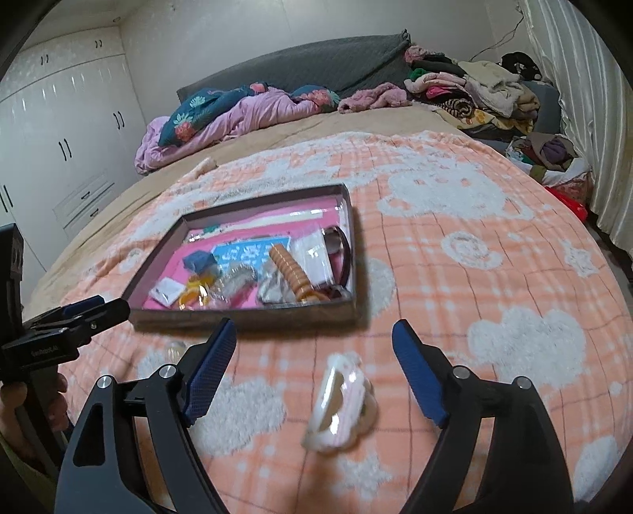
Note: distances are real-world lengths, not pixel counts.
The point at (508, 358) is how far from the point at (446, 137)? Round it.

Straight line: 62 cm.

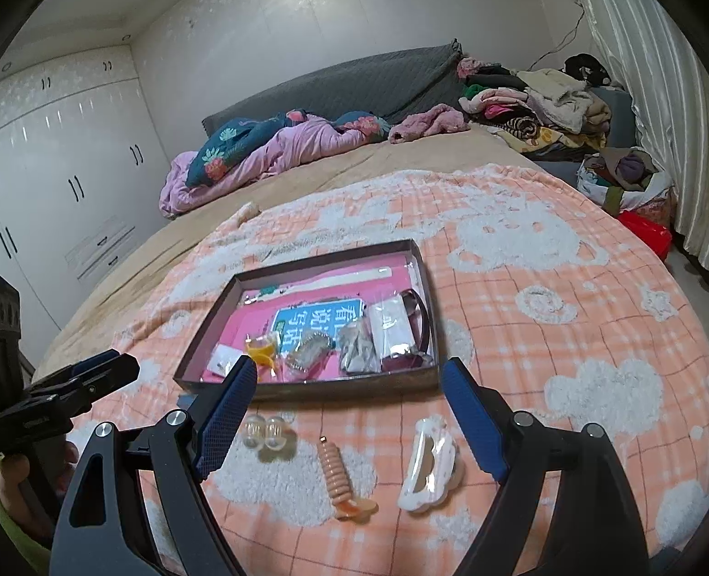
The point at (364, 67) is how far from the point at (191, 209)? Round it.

Straight line: 154 cm.

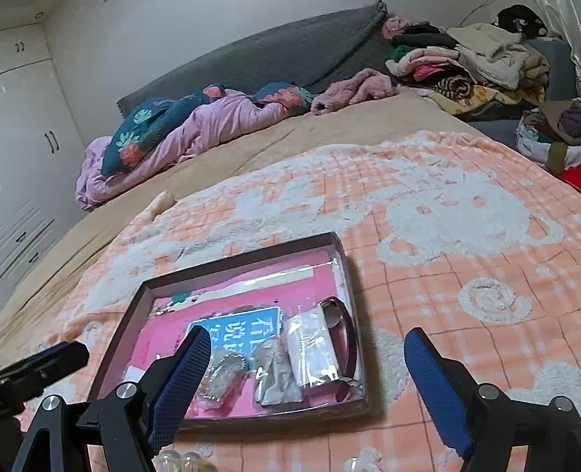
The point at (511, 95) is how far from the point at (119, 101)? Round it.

Straight line: 281 cm.

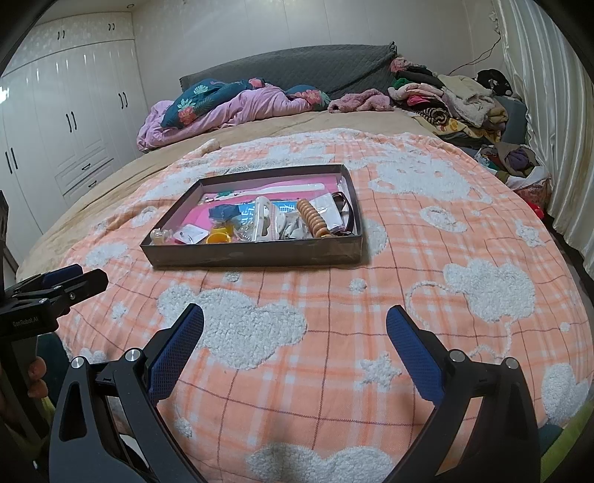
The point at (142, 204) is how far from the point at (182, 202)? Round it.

Straight line: 17 cm.

